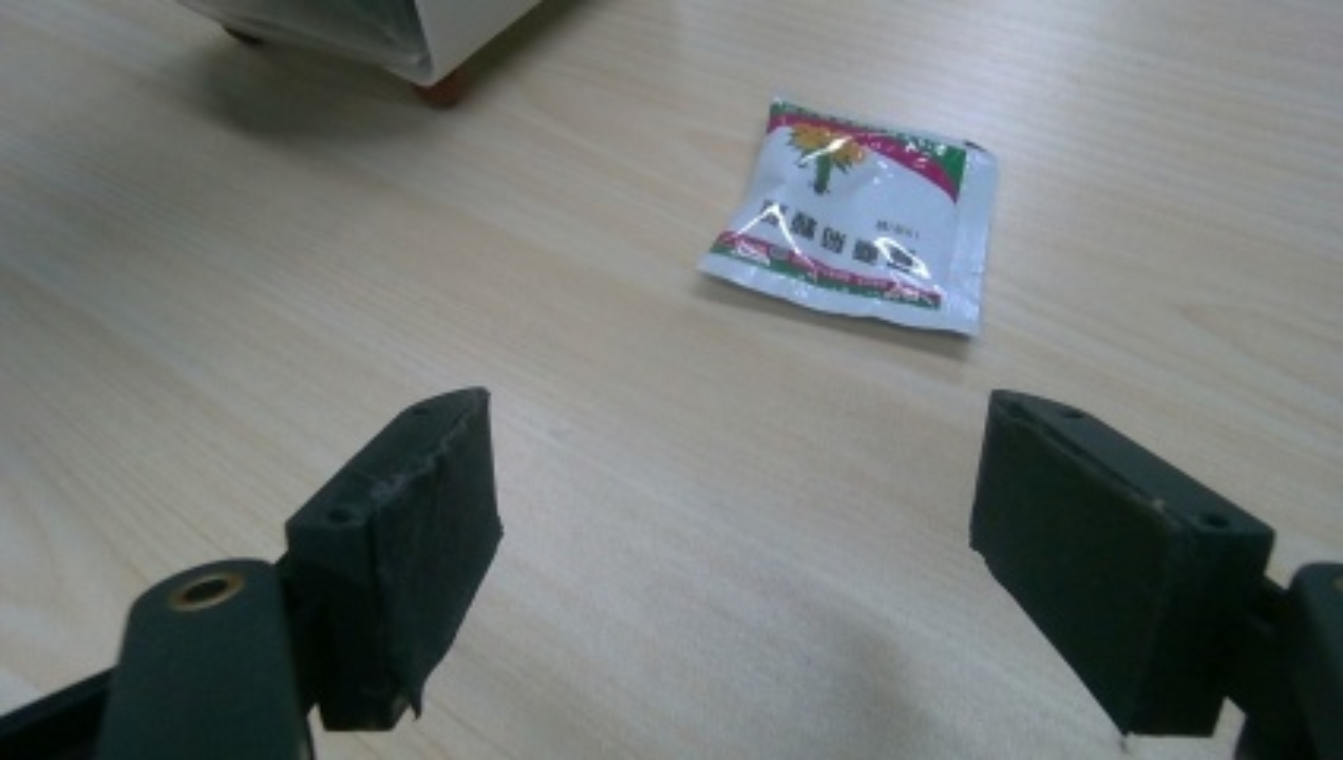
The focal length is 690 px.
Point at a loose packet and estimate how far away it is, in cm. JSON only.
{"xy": [856, 213], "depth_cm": 18.5}
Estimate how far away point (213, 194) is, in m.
0.20
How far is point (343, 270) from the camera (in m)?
0.18
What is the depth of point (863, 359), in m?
0.17
